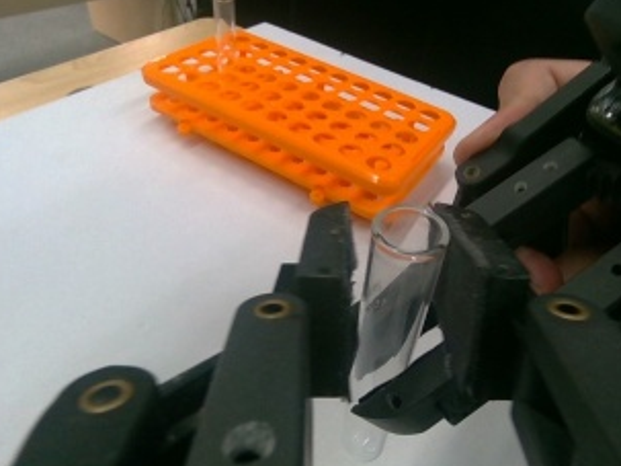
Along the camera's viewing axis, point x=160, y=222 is 32.1 cm out.
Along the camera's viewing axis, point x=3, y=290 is 27.3 cm out.
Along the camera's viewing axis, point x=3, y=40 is 192.8 cm out.
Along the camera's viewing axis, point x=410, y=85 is 48.6 cm out.
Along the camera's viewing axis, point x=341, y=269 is 8.1 cm out.
